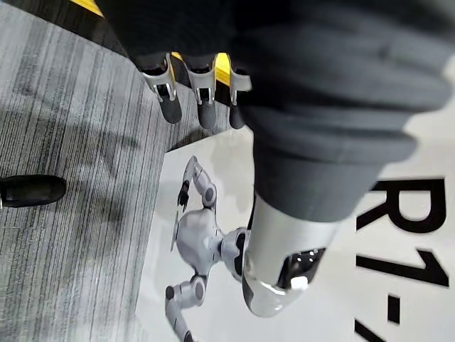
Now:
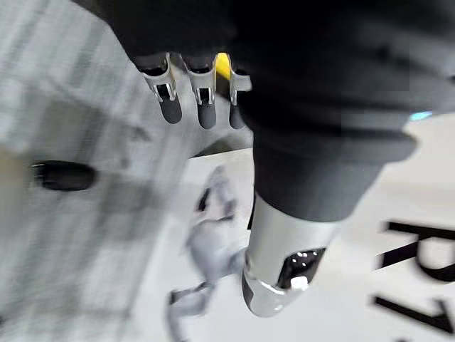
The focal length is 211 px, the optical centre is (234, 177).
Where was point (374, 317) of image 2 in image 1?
[358, 279]
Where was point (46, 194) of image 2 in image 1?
[17, 211]
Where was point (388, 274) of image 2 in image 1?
[367, 235]
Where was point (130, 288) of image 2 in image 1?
[126, 292]
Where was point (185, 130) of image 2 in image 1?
[157, 123]
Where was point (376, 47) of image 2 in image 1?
on the gripper
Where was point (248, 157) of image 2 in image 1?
[222, 140]
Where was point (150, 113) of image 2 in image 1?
[115, 110]
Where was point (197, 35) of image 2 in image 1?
on the gripper
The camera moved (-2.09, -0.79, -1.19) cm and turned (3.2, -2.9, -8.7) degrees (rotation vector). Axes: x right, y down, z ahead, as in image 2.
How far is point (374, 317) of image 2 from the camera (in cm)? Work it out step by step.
Same point in image 1: (358, 279)
Lens distortion: small
Without the rotation = (358, 279) rotated by (-3.2, 2.9, 8.7) degrees = (358, 317)
Parallax in x = 358 - 374 = -16 px
Pixels from centre = 358 - 234 = 124 px
Depth = (focal length * move right - pixels from centre * move ahead) / parallax = (211 * (-2.09) - 124 * (-1.19)) / (-16) = (-440.99 - (-147.56)) / (-16) = -293.43 / (-16) = 18.3 cm
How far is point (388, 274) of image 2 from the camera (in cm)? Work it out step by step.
Same point in image 1: (367, 235)
Lens distortion: small
Without the rotation = (367, 235) rotated by (-3.2, 2.9, 8.7) degrees = (373, 272)
Parallax in x = 373 - 388 = -15 px
Pixels from centre = 373 - 234 = 139 px
Depth = (focal length * move right - pixels from centre * move ahead) / parallax = (211 * (-2.09) - 139 * (-1.19)) / (-15) = (-440.99 - (-165.41)) / (-15) = -275.58 / (-15) = 18.4 cm
